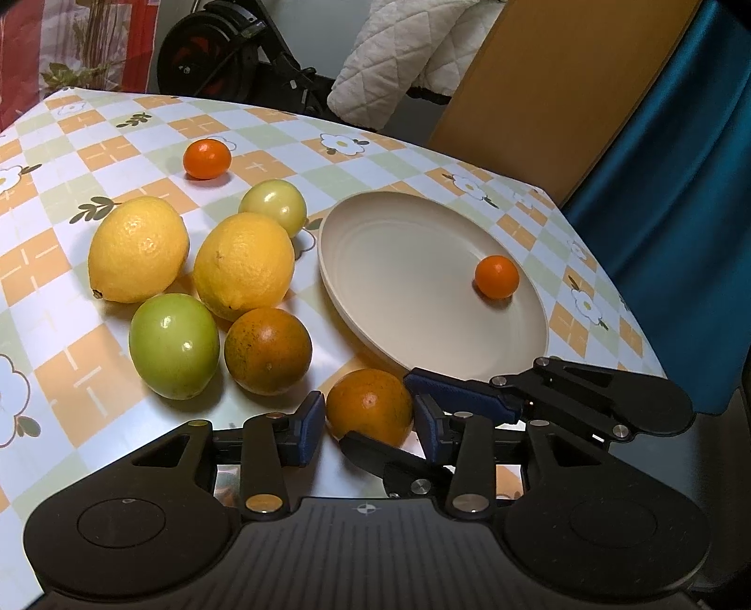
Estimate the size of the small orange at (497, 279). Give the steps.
Physical size ≈ 3.6 cm
Edge pixels: (497, 255), (497, 299)
Size in pixels = 299 - 255 = 44 px
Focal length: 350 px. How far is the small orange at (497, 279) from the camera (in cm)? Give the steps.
Distance = focal length × physical size / size in pixels = 350 × 3.6 / 44 = 28.6 cm
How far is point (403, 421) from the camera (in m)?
0.149
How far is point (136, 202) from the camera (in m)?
0.151
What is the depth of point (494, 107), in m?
0.544
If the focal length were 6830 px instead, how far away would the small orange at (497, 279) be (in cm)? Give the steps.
Distance = focal length × physical size / size in pixels = 6830 × 3.6 / 44 = 558.8 cm
